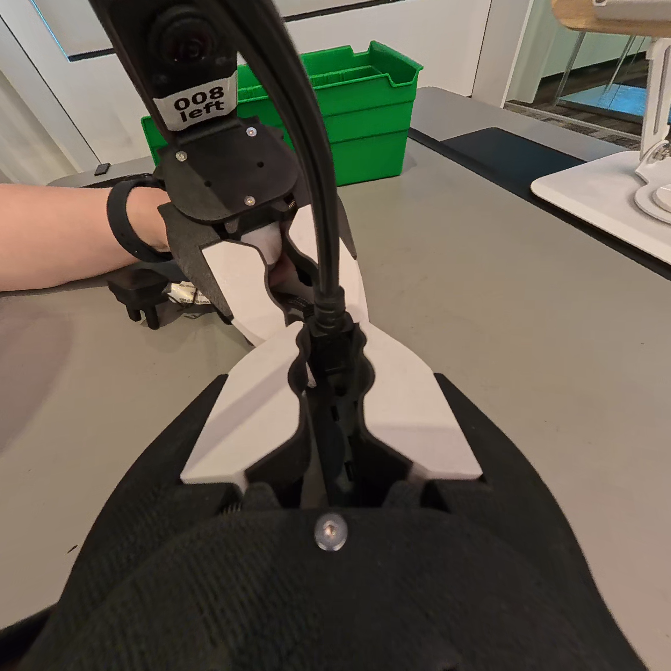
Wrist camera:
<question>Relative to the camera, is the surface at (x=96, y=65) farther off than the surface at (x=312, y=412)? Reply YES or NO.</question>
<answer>YES</answer>
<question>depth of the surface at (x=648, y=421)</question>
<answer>About 153 mm.</answer>
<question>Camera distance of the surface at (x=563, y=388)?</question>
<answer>169 mm.</answer>
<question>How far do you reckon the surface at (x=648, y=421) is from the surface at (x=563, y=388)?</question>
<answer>Close to 40 mm.</answer>
